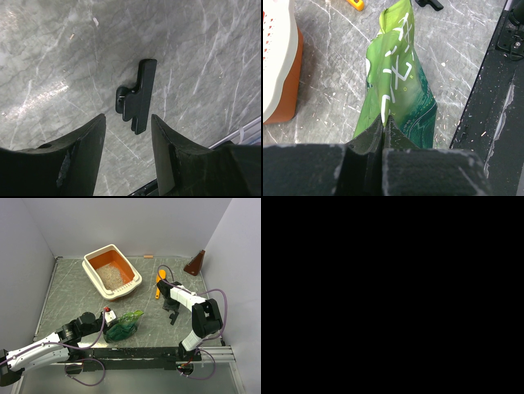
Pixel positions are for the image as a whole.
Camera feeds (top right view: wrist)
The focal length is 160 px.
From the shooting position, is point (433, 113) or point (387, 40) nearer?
point (387, 40)

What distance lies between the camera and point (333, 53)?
37.6cm

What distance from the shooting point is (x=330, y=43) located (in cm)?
38.6

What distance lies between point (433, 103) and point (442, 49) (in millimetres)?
208

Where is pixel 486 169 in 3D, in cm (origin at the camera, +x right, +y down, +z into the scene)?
(15.9, 12.0, 26.9)

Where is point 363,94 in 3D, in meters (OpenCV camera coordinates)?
(-0.062, -0.010, 0.336)

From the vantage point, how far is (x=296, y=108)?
13.26 inches

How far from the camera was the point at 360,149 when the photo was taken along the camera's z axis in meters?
0.073

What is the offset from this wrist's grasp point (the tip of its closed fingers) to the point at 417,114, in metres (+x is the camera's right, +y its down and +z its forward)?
(0.033, 0.000, 0.029)

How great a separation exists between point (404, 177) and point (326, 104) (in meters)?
0.336

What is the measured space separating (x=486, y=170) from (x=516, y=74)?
0.660 feet

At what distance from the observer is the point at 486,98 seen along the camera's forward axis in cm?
31.1

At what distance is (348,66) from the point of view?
1.185 feet

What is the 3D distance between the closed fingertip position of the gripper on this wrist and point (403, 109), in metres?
0.022

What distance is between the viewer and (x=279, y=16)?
0.910ft

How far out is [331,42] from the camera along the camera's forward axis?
1.270ft

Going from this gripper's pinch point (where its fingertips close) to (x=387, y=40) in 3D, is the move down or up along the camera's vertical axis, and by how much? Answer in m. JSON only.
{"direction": "up", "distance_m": 0.070}

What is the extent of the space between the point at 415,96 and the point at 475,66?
9.36 inches

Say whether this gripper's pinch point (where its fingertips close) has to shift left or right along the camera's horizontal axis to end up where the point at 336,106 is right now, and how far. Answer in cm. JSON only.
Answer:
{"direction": "left", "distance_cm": 11.1}

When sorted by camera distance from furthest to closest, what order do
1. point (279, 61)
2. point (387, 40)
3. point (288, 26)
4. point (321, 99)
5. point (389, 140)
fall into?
point (321, 99), point (288, 26), point (279, 61), point (387, 40), point (389, 140)

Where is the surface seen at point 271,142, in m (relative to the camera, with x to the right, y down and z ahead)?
(-0.243, 0.088, 0.316)

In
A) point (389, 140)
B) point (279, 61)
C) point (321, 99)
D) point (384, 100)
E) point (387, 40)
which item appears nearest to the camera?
point (389, 140)

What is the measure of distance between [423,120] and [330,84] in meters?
0.240

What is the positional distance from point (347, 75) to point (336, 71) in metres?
0.029

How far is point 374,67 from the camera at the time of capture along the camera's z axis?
153 millimetres

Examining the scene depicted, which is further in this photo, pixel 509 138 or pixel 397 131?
pixel 509 138

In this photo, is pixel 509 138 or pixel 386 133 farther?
pixel 509 138
